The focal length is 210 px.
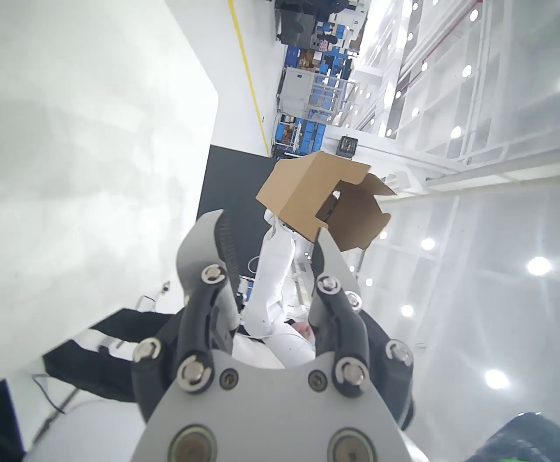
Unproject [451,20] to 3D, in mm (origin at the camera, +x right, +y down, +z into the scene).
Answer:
(4856, -5809, 4882)

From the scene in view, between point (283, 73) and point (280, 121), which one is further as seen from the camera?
point (280, 121)

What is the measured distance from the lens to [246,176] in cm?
123.0

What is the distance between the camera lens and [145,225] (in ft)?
1.499

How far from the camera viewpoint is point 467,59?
4809 mm

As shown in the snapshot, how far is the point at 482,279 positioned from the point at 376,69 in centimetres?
732.4

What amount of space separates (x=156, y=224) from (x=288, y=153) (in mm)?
7421

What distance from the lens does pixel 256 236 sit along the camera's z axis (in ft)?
4.175

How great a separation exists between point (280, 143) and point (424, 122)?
15.265 feet

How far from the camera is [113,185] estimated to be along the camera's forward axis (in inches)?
13.58

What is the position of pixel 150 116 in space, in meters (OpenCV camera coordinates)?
(-0.236, -0.226, 0.390)

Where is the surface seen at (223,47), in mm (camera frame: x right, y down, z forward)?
(-488, -1817, 1945)

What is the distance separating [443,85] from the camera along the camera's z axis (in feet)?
18.839

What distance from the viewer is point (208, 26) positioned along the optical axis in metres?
1.595

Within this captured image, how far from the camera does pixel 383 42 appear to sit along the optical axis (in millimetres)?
6658

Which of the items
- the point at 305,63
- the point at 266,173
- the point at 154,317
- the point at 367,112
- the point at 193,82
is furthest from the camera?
the point at 367,112

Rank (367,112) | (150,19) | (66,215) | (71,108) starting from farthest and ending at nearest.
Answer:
(367,112), (150,19), (66,215), (71,108)

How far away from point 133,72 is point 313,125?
7.604m

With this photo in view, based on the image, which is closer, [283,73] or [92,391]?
[92,391]

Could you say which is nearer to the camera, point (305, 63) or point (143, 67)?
point (143, 67)

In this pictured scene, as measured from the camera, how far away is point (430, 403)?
3.594m

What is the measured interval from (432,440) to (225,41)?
21.305 feet

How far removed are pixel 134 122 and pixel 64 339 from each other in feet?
1.240
